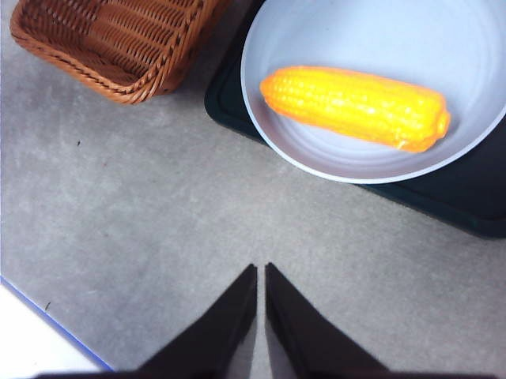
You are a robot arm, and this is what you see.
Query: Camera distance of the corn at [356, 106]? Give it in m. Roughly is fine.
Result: I'd estimate 0.24 m.
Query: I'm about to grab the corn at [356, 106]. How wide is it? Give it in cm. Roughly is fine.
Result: Approximately 4 cm.
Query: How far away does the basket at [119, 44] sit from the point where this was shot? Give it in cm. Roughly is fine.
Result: The basket at [119, 44] sits about 36 cm away.
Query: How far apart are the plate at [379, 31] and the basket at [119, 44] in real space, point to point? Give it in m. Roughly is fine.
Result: I'd say 0.25 m.
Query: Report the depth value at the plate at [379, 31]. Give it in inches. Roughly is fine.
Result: I'd estimate 11 in.
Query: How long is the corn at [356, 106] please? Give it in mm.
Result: About 136 mm.
